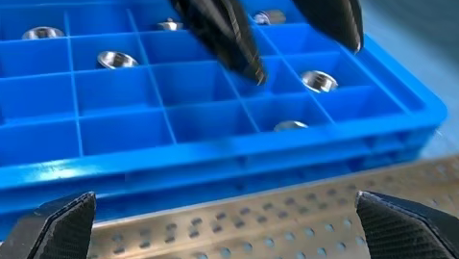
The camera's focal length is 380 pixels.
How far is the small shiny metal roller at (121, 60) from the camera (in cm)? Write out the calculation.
Physical span ≈ 3.1 cm
Edge pixels: (97, 60), (135, 60)
Span in the image = 135 - 97 = 38 px
Distance = focal length · physical span / span in the image = 380 · 3.1 / 38 = 31.0 cm
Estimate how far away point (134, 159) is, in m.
0.195
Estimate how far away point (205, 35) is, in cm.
15.2
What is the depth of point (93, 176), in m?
0.187
